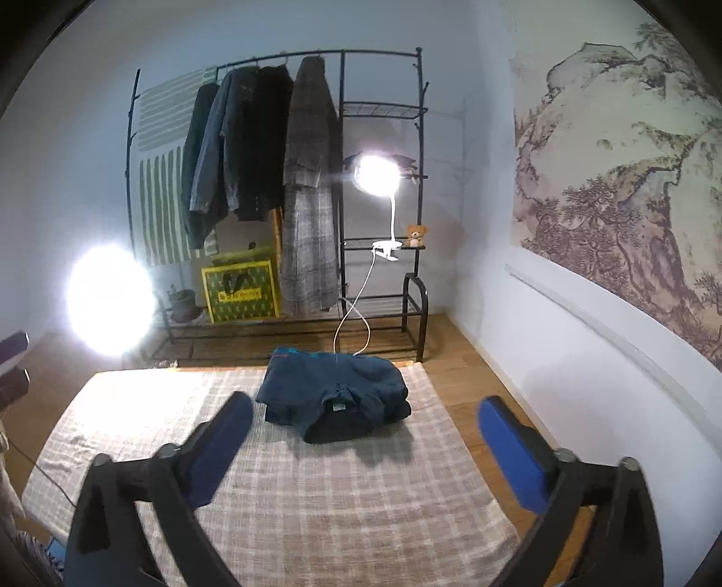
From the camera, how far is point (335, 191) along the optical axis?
40.07 inches

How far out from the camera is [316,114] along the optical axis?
2.473ft

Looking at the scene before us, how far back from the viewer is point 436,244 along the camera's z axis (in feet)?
5.032

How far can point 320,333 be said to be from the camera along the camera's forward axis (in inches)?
59.73

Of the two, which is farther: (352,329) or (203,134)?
(352,329)

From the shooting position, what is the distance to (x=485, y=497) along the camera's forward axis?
34.4 cm

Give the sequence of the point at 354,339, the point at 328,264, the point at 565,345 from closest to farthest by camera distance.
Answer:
1. the point at 565,345
2. the point at 328,264
3. the point at 354,339

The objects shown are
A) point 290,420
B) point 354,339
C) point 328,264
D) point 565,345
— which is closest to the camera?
point 290,420

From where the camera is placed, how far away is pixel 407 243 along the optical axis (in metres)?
1.144

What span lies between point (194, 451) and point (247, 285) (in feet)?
3.711

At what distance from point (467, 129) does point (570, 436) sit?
1.443 m

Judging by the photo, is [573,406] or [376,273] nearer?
[573,406]

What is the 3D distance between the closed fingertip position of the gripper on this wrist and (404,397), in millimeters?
419

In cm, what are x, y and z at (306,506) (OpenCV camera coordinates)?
(-8.7, 30.5, 34.5)

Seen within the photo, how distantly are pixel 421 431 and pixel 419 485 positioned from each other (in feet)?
0.427

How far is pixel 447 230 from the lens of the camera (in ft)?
4.890

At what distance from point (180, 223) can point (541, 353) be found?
1.526 metres

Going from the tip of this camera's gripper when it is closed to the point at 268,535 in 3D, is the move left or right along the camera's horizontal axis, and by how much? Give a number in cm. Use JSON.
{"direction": "left", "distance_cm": 13.8}

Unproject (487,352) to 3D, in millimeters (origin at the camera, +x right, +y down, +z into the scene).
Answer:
(593, 210, 1229)

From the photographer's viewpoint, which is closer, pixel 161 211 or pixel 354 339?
pixel 161 211

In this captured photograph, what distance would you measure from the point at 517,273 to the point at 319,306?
78.9 cm

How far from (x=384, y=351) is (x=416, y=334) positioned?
21.0 centimetres

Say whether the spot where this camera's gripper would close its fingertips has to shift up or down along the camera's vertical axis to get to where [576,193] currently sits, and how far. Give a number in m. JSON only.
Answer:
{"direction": "up", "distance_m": 0.369}

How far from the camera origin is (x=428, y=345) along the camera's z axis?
4.674 ft

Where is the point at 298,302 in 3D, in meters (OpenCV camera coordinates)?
(-0.241, -0.024, 1.026)

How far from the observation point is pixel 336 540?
0.955ft

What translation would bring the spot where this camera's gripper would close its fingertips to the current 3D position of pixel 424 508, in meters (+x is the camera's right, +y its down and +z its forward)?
(0.094, 0.274, 0.215)
